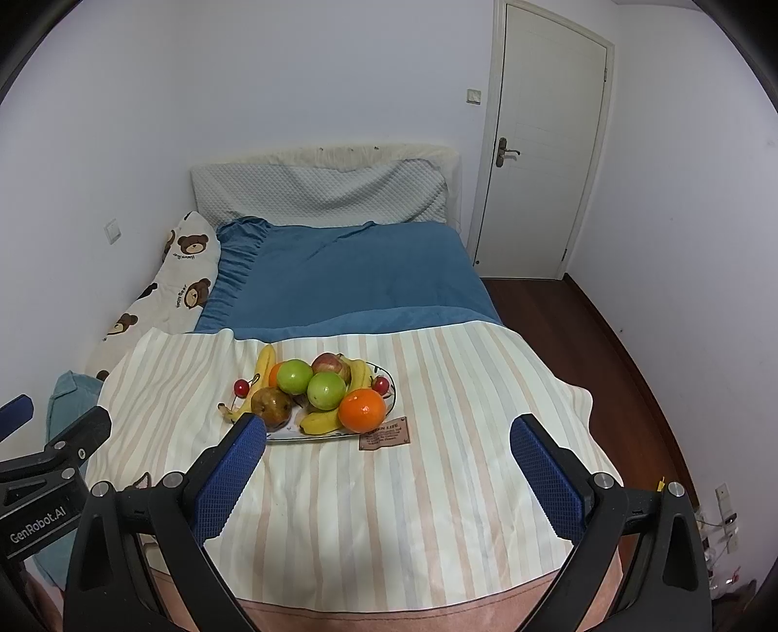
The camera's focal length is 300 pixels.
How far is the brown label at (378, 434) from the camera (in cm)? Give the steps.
Real size ≈ 6.9 cm
Edges: (358, 439), (408, 429)
Size in the image = √((408 − 358)² + (439 − 429)²) = 51 px
Distance = focal length × real size ÷ size in the image = 300 × 6.9 ÷ 51 = 40.6 cm
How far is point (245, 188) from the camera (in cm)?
134.8
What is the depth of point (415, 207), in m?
1.50
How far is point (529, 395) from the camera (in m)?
0.41
